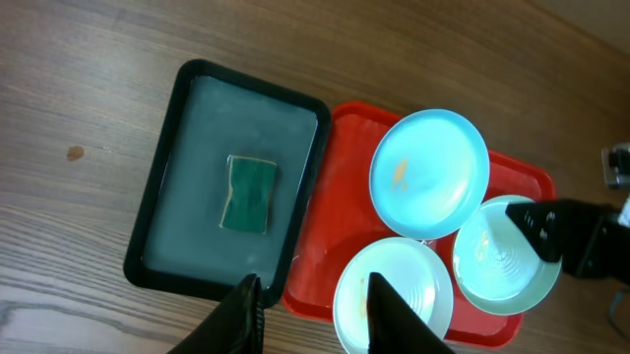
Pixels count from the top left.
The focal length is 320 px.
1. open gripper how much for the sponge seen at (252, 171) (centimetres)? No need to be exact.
5 centimetres
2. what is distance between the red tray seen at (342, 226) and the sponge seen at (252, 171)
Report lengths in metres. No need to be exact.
0.15 metres
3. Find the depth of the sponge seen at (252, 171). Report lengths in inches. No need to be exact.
15 inches
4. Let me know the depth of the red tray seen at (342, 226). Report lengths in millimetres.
446 millimetres
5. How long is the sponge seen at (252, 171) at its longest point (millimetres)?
90 millimetres
